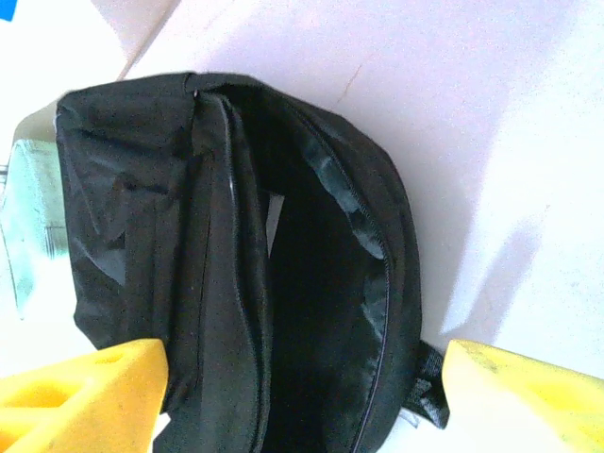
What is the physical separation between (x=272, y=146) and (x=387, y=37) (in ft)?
0.36

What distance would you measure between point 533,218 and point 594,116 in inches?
2.14

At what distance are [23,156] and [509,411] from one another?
72.8 cm

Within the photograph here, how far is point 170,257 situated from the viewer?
0.30m

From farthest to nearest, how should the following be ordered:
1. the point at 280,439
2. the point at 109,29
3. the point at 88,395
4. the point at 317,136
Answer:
1. the point at 109,29
2. the point at 280,439
3. the point at 317,136
4. the point at 88,395

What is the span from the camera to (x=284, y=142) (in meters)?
0.27

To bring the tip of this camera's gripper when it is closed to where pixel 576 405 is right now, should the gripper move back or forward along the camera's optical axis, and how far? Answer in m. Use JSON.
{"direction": "back", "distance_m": 0.024}

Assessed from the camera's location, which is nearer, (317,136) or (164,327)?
(317,136)

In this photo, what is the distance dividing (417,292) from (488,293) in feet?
0.13

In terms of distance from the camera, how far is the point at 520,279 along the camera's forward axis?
19.9 centimetres

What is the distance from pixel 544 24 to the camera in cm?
18.7

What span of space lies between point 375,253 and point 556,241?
0.304ft

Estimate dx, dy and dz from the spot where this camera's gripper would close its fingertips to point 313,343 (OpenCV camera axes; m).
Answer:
(0.009, 0.054, 0.181)

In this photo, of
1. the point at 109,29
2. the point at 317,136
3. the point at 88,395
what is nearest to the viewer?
the point at 88,395

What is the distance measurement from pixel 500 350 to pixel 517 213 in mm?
139

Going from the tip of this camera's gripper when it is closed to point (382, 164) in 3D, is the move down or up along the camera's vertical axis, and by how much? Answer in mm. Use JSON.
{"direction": "up", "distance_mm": 70}

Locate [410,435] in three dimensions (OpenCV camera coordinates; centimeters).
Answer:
(7.3, 14.0, 24.6)

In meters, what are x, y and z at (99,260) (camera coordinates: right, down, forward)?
(-0.204, 0.034, 0.374)

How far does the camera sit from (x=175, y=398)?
0.33 m

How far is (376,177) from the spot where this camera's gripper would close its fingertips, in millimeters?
126

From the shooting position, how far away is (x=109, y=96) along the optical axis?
0.34 meters

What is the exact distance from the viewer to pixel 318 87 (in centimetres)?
28.9

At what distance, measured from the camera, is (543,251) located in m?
0.19

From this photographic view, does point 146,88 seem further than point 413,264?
Yes

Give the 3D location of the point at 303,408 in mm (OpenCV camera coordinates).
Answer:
(2, 129, 262)

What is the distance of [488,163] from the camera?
0.681 ft

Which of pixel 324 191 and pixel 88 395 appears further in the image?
pixel 324 191
